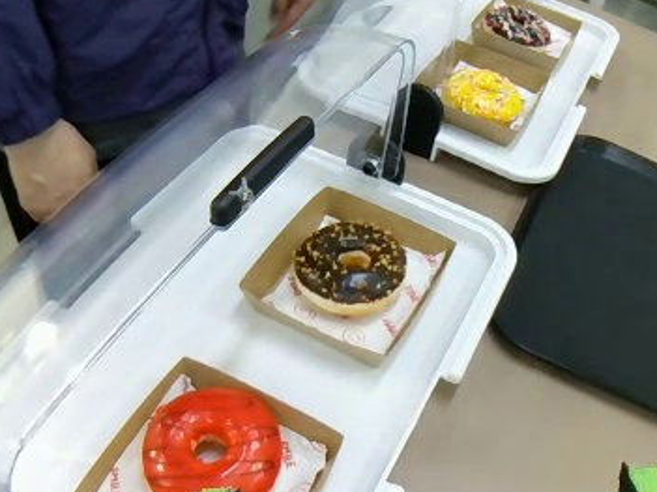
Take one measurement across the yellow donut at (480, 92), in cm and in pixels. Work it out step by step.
Actual size: about 8.9 cm
Edges: (446, 84), (522, 103)
Apparent size = sqrt((522 - 446)^2 + (103 - 84)^2) = 78 px
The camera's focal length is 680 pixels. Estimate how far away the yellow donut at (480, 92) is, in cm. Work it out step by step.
Depth = focal length * actual size / apparent size = 680 * 8.9 / 78 = 77.6 cm
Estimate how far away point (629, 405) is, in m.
0.536
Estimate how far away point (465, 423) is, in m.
0.506
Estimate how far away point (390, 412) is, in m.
0.493
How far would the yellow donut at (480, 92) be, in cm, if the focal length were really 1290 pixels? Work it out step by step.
Depth = focal length * actual size / apparent size = 1290 * 8.9 / 78 = 147.2 cm
